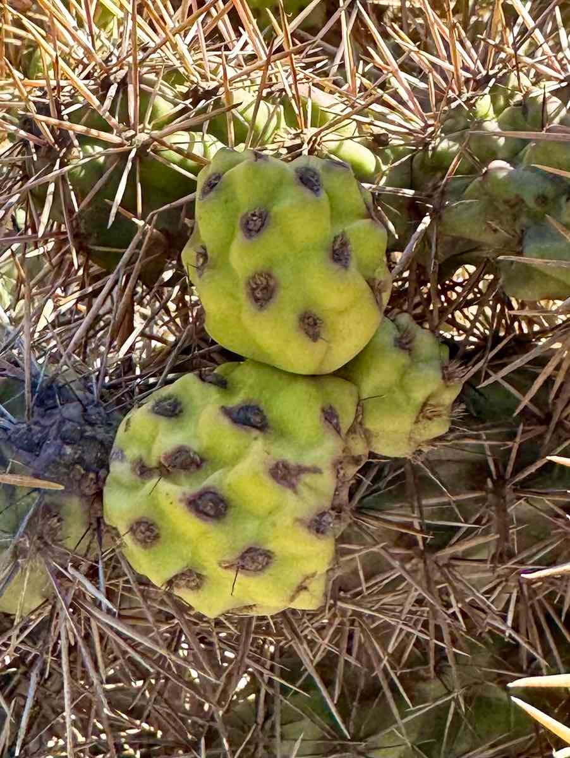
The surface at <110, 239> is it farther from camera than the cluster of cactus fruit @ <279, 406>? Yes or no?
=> Yes
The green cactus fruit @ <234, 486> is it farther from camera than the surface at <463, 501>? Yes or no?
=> No
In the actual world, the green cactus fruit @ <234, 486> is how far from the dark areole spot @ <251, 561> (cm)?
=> Roughly 0.9 centimeters
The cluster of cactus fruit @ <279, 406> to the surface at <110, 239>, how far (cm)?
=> Roughly 4.7 centimeters
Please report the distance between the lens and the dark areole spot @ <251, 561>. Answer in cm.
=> Roughly 16.5 centimeters
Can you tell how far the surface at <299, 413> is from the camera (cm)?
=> Roughly 17.1 centimeters
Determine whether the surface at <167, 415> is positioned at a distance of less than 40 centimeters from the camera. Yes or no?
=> Yes
